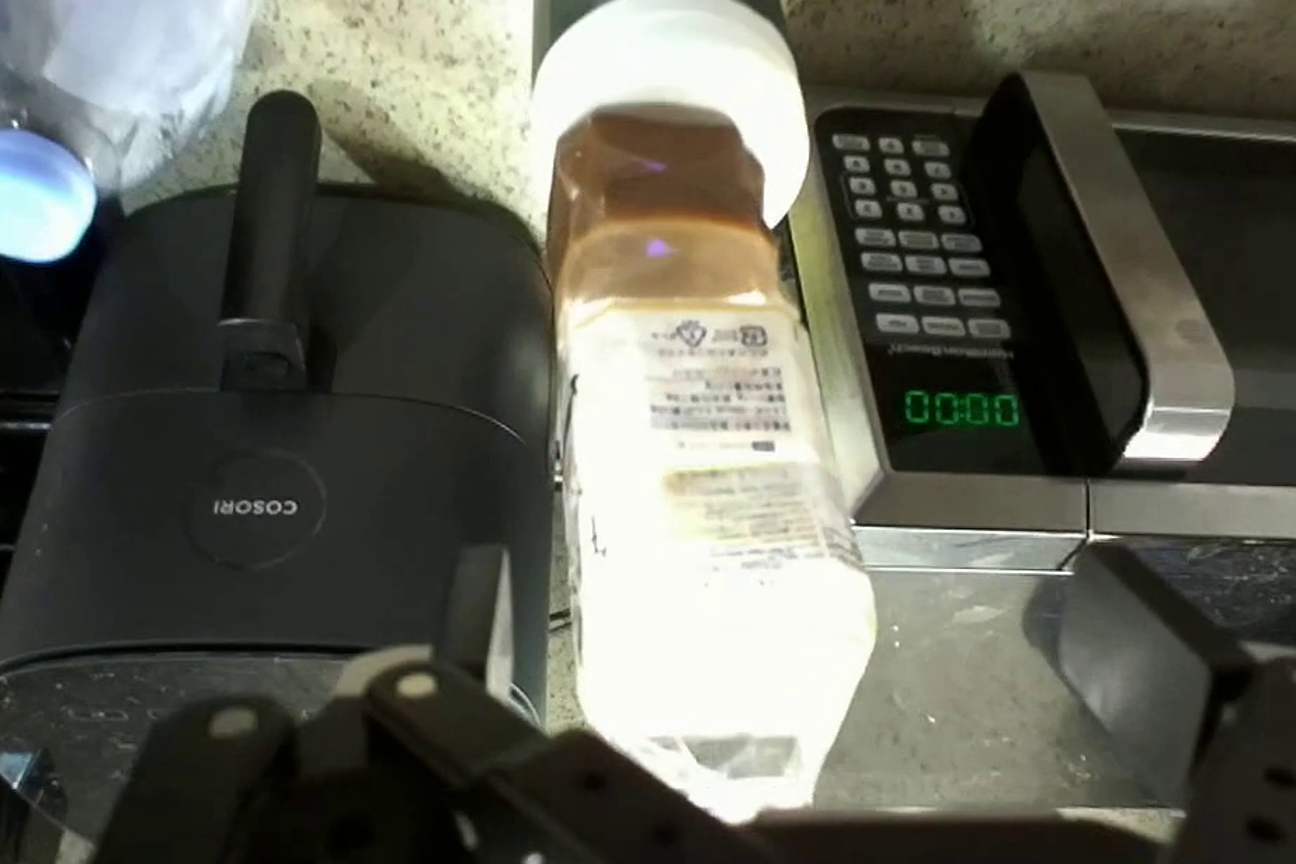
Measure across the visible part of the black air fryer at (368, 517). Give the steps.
Actual size ≈ 24.5 cm
Opposite edges: (54, 424), (549, 571)
Apparent size = sqrt((549 - 54)^2 + (571 - 424)^2) = 516 px
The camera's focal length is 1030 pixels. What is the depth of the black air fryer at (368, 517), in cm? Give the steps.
Distance from the camera = focal length * actual size / apparent size = 1030 * 24.5 / 516 = 48.9 cm
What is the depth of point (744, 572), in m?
0.200
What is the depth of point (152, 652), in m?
0.406
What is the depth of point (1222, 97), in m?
0.546
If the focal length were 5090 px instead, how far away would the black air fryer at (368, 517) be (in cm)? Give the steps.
Distance from the camera = focal length * actual size / apparent size = 5090 * 24.5 / 516 = 241.7 cm
